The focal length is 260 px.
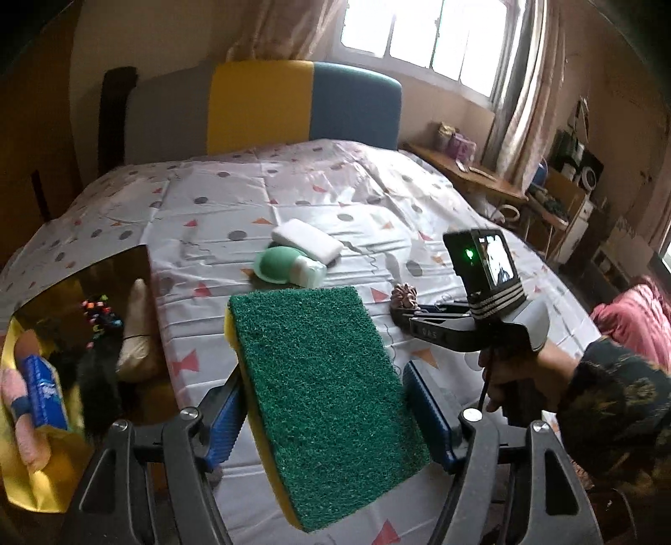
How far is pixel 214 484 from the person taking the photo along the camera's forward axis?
14.8 cm

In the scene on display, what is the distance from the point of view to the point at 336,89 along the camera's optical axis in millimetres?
754

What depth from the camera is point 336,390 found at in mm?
97

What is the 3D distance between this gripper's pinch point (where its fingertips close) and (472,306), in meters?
0.135

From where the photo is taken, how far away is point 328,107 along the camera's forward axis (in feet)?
2.585

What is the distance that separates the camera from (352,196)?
54.1 cm

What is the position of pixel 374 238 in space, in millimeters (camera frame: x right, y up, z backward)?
(77, 93, -436)

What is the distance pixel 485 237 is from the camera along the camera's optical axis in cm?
19.2

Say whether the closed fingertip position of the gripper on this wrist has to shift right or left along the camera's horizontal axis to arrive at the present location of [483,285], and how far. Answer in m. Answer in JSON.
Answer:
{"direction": "right", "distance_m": 0.122}

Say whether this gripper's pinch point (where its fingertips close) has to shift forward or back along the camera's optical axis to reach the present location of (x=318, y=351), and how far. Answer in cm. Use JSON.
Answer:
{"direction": "back", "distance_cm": 2.6}

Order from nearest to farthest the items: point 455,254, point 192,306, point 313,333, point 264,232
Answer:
point 313,333 < point 455,254 < point 192,306 < point 264,232

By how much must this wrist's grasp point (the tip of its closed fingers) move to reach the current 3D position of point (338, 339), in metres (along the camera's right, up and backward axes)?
(0.004, 0.014, 0.020)

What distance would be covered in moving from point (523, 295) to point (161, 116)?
1139 mm

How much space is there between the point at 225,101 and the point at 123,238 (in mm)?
684

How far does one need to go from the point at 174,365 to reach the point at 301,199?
0.416 meters

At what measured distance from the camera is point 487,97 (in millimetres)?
1083

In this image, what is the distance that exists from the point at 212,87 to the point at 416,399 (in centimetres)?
106.5

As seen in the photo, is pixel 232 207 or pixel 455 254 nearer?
pixel 455 254

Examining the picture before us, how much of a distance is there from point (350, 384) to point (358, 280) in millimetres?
260

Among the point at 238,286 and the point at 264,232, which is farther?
the point at 264,232

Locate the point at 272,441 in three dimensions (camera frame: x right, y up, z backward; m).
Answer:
(-0.020, -0.053, -0.079)

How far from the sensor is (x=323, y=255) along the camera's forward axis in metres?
0.352

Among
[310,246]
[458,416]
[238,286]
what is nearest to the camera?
[458,416]

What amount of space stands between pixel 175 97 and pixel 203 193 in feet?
1.954

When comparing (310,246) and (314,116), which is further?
(314,116)

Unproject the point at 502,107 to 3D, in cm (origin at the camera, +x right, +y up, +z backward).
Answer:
(112.9, 120.8, -106.9)

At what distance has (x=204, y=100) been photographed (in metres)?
0.662
